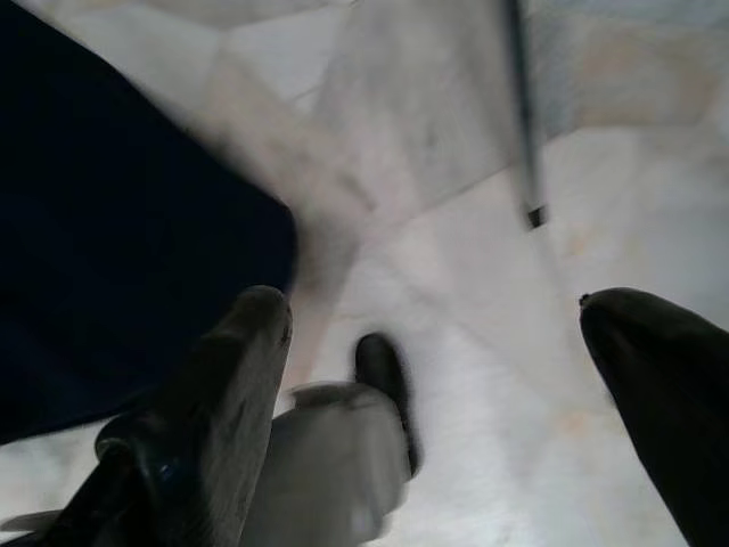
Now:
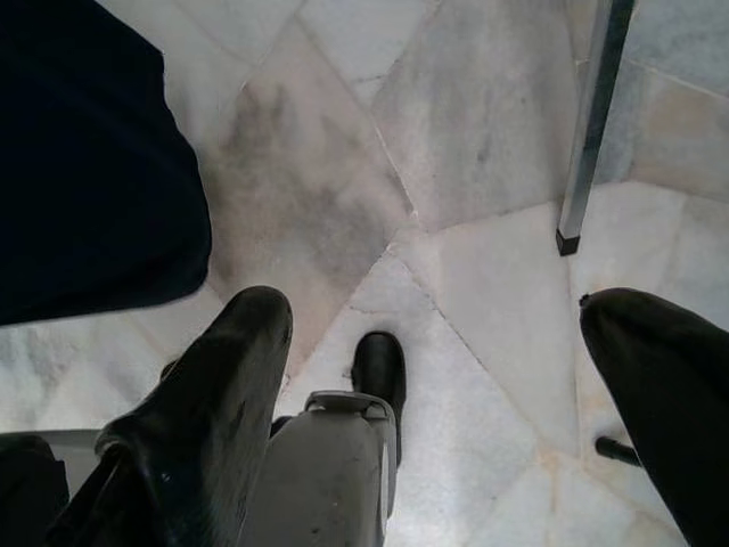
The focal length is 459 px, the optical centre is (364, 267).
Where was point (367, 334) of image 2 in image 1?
[361, 339]
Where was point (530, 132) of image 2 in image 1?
[471, 106]
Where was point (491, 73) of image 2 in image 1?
[419, 59]
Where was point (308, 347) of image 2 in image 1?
[306, 366]
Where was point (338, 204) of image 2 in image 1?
[303, 219]
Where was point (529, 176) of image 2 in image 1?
[480, 147]
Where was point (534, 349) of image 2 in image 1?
[528, 314]
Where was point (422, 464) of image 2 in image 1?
[446, 456]
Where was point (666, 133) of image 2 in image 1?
[603, 74]
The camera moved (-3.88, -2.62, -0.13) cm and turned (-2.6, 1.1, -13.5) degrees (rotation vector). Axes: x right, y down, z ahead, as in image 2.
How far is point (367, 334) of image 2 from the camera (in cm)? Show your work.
Match in image 1: (361, 339)
Lens distortion: small
Without the rotation = (361, 339) rotated by (2.6, -1.1, 13.5) degrees = (338, 314)
Shift in x = 338 − 367 = -29 px
Pixels from centre = 338 − 364 = -26 px
Depth = (focal length × move right − pixels from centre × move ahead) ÷ shift = (459 × (-3.88) − (-26) × (-0.13)) ÷ (-29) = (-1780.92 − 3.38) ÷ (-29) = -1784.3 ÷ (-29) = 61.5 cm
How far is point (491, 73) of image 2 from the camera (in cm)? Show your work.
Match in image 1: (419, 59)
Lens distortion: small
Without the rotation = (419, 59) rotated by (2.6, -1.1, 13.5) degrees = (462, 52)
Shift in x = 462 − 491 = -29 px
Pixels from centre = 462 − 364 = 98 px
Depth = (focal length × move right − pixels from centre × move ahead) ÷ shift = (459 × (-3.88) − 98 × (-0.13)) ÷ (-29) = (-1780.92 − (-12.74)) ÷ (-29) = -1768.18 ÷ (-29) = 61.0 cm
